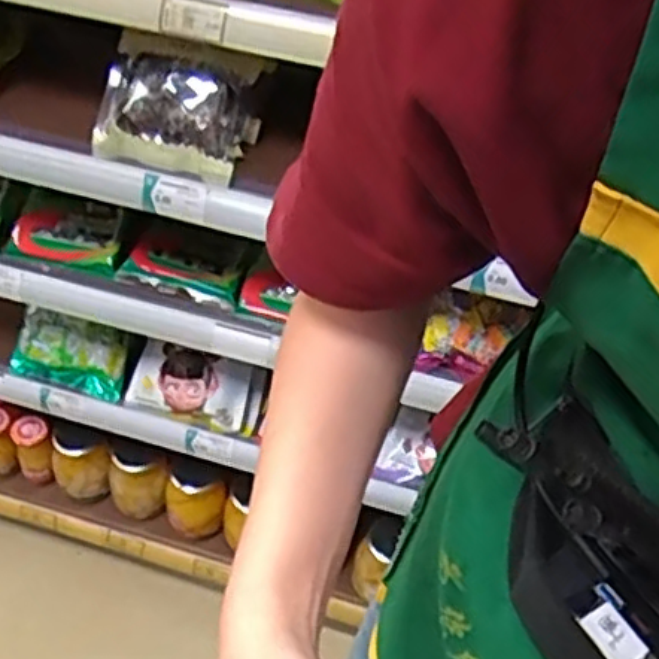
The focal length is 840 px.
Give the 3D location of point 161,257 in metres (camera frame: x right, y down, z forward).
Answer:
(-0.206, -0.088, 1.021)

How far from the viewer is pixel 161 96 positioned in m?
0.854

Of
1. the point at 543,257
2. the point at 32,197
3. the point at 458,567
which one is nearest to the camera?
the point at 543,257

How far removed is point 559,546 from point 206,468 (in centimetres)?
84.1

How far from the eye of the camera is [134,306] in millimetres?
999

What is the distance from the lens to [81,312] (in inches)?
40.97

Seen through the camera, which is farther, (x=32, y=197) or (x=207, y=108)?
(x=32, y=197)

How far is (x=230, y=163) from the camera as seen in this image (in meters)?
0.845

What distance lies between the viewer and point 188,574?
1300mm

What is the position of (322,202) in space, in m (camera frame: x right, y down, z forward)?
(-0.003, -0.055, 0.363)

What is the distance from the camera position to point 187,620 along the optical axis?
1314 mm

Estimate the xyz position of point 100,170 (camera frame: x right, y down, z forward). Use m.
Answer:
(-0.243, -0.169, 0.884)

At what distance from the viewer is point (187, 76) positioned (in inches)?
33.60

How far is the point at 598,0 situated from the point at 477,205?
0.077 metres

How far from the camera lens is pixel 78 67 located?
1046 mm

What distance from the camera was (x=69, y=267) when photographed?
3.332 feet

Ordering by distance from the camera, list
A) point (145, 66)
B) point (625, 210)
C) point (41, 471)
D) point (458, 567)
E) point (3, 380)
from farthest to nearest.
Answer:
point (41, 471) > point (3, 380) > point (145, 66) > point (458, 567) > point (625, 210)

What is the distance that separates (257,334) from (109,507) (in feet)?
1.606

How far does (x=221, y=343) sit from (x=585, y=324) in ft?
2.232

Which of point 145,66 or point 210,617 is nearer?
point 145,66

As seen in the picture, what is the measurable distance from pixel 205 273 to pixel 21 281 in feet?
0.741

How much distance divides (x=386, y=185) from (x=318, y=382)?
0.425 ft

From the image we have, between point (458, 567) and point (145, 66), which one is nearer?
point (458, 567)
